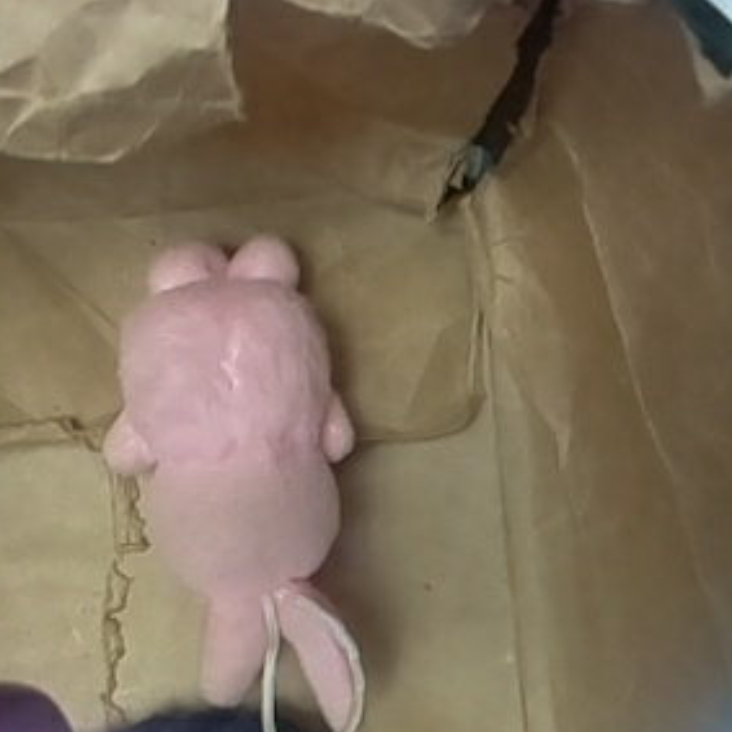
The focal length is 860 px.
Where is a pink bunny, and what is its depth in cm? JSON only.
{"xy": [234, 433], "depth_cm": 15.6}
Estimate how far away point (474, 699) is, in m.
0.191
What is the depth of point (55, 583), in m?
0.187
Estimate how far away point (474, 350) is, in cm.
19.6
